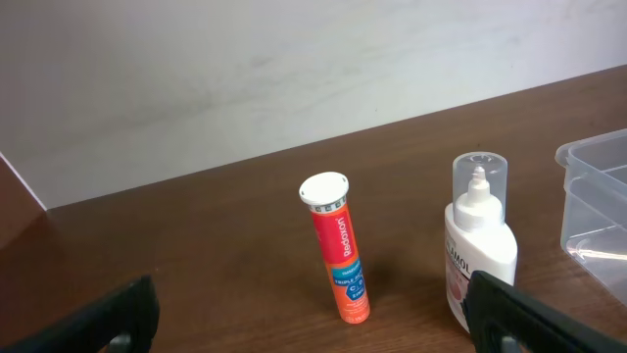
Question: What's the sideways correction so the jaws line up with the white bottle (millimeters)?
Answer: For the white bottle: 105 millimeters right.

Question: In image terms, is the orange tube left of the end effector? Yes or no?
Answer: no

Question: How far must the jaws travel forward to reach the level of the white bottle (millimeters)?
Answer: 89 millimeters forward.

